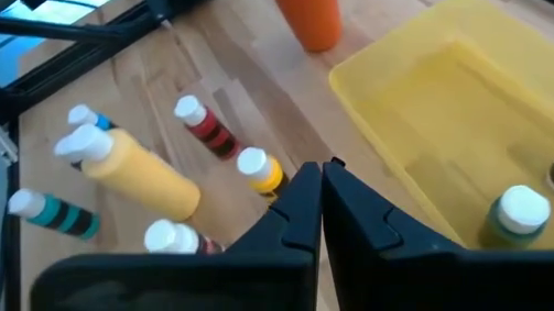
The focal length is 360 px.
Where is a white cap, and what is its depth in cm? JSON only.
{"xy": [524, 206], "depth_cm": 22.9}
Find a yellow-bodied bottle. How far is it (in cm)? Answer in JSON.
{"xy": [121, 164], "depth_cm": 31.3}
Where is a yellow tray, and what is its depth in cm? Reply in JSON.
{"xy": [468, 97], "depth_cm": 39.1}
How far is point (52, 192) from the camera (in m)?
0.504
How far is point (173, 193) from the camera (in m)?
0.381
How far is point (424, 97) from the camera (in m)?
0.408
